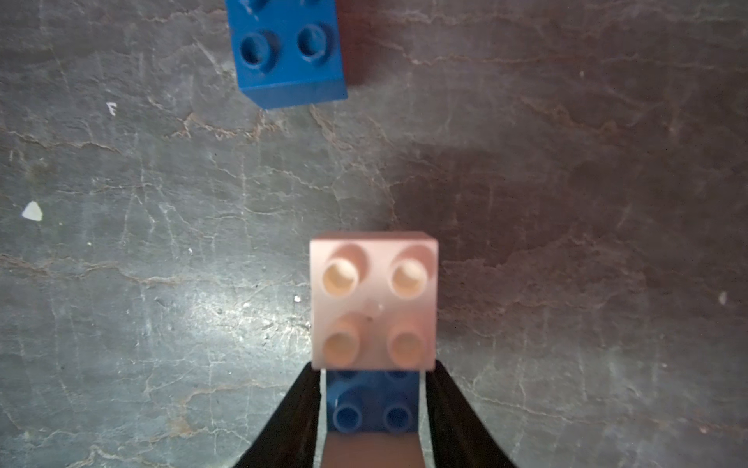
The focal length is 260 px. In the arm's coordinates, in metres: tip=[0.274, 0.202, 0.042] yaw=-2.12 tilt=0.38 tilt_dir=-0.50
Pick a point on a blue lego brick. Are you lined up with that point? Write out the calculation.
Blue lego brick: pixel (372, 398)
Spot straight below the gripper: (371, 379)
Offset right in the image: about 0.000 m
Offset up in the image: about 0.001 m
Image right, in the arm's axes = (cos(yaw), sin(yaw)) = (cos(-2.12), sin(-2.12)) = (-0.522, -0.853)
Image up, in the arm's axes = (-sin(yaw), cos(yaw)) = (0.853, -0.522)
Move = offset right * image right + offset up * image up = 0.000 * (-0.522, -0.853) + 0.001 * (0.853, -0.522) = (0.001, -0.001) m
New position = tip + move = (0.274, 0.202) + (0.001, -0.001) = (0.275, 0.201) m
Length of the move = sqrt(0.001^2 + (-0.001)^2) = 0.001 m
Lined up (within 0.02 m)? 0.001 < 0.02, so yes
